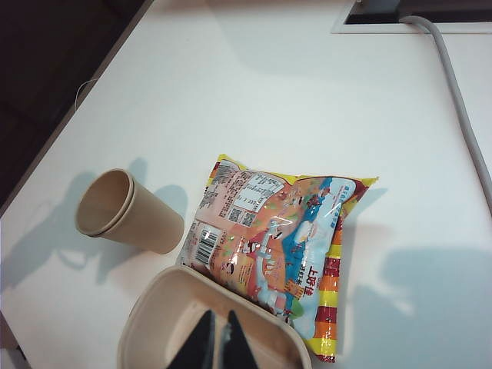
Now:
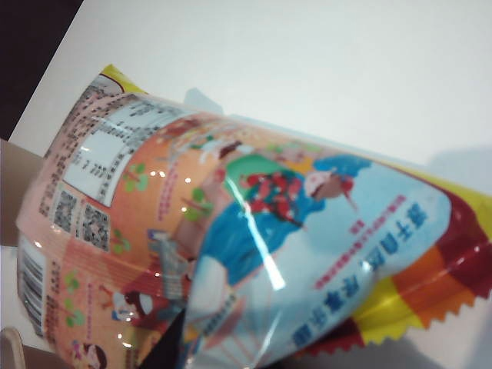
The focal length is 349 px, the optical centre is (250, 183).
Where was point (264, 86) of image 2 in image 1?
[286, 151]
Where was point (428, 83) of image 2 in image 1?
[358, 146]
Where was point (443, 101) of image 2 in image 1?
[364, 151]
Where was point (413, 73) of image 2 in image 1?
[352, 143]
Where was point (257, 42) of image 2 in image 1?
[277, 133]
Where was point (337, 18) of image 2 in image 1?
[317, 124]
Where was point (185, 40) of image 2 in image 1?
[225, 132]
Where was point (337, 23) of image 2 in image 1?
[318, 126]
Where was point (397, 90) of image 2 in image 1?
[348, 149]
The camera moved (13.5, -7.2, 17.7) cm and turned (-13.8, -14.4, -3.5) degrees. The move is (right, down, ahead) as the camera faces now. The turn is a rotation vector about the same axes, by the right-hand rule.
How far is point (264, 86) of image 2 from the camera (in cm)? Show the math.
Match in image 1: (286, 151)
Lens distortion: small
Corrected for the turn = (286, 151) rotated by (13.8, 14.4, 3.5) degrees = (389, 63)
Shift in x = 389 − 264 = 125 px
Pixels from centre = 389 − 250 = 139 px
Depth = (focal length × move right − pixels from centre × move ahead) / shift = (349 × 13.5 − 139 × 17.7) / 125 = (4711.5 − 2460.3) / 125 = 2251.2 / 125 = 18.0 cm
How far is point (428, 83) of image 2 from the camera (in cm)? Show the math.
Match in image 1: (358, 146)
Lens distortion: small
Corrected for the turn = (358, 146) rotated by (13.8, 14.4, 3.5) degrees = (481, 57)
Shift in x = 481 − 428 = 53 px
Pixels from centre = 481 − 250 = 231 px
Depth = (focal length × move right − pixels from centre × move ahead) / shift = (349 × 13.5 − 231 × 17.7) / 53 = (4711.5 − 4088.7) / 53 = 622.8 / 53 = 11.8 cm
